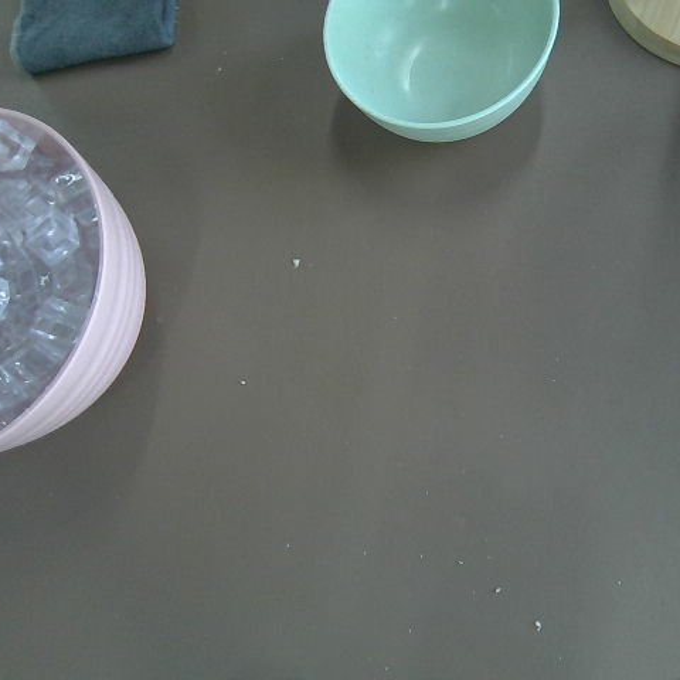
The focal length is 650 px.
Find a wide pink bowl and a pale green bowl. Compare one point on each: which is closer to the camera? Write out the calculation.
Wide pink bowl: at (98, 357), depth: about 34.3 cm
Pale green bowl: at (438, 70), depth: about 41.2 cm
Comparison: 34.3 < 41.2
Closer: wide pink bowl
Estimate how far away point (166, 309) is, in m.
0.43
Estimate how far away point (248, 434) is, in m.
0.40
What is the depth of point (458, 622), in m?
0.36
